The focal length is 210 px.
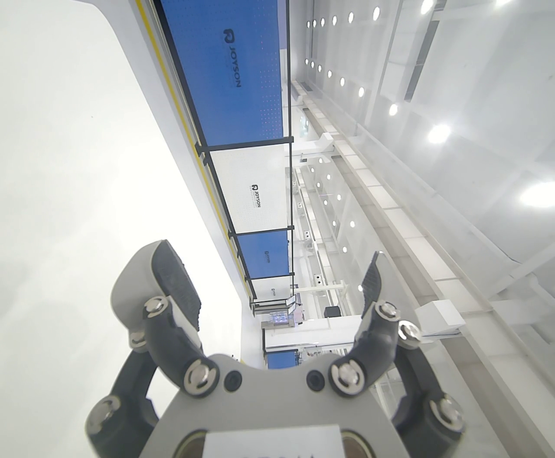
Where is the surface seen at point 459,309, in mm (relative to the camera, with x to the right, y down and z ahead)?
(2524, 918, 2599)

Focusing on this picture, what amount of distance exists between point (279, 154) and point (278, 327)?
10.950 feet

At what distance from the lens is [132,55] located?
4.050 ft

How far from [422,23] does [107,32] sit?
4.236m

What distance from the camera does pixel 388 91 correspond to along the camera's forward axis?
3444mm

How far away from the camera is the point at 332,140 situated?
494.9 centimetres

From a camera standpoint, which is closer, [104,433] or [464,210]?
[104,433]

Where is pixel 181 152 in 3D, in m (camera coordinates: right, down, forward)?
(-0.858, -0.831, 1.870)

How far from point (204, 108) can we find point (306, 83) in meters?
6.402

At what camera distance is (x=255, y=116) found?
6.537 feet

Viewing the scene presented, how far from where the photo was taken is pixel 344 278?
5112 millimetres

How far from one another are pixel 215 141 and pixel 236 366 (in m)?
2.436

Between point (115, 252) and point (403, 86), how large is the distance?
4.458m

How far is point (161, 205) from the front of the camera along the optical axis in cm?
39.0

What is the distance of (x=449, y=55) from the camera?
2.318 metres

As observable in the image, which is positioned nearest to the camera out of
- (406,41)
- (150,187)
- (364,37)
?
(150,187)

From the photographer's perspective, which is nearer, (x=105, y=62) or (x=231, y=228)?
(x=105, y=62)

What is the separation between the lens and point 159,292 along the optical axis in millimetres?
82

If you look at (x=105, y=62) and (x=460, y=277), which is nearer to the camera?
(x=105, y=62)

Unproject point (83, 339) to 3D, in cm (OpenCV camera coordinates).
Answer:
(-20.1, 10.5, 20.4)

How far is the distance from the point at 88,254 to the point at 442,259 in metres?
4.007

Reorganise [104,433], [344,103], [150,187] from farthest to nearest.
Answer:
[344,103] → [150,187] → [104,433]

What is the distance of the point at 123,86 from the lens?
302 millimetres
